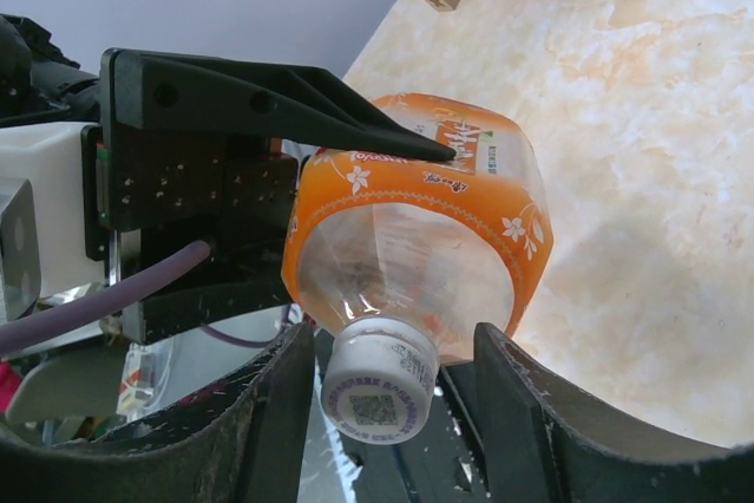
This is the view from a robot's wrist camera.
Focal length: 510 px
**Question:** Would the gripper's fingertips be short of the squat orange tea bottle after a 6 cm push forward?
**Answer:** no

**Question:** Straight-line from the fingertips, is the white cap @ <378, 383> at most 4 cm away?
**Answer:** yes

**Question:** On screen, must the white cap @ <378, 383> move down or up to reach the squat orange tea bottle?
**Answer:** up

